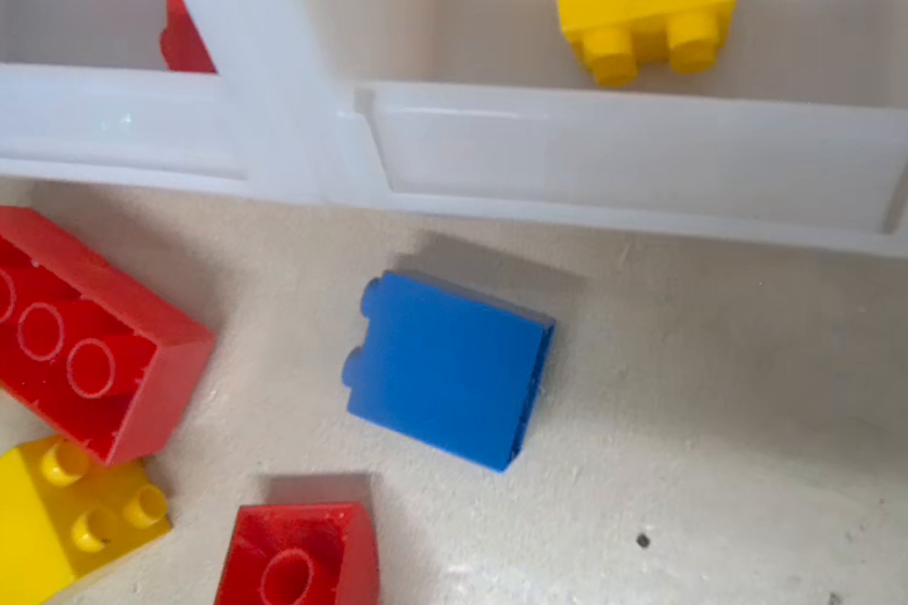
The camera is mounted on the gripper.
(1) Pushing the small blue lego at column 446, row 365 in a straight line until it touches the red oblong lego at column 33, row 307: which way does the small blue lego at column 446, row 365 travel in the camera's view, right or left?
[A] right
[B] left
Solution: [B] left
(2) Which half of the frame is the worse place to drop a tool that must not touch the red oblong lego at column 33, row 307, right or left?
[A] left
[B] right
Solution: [A] left
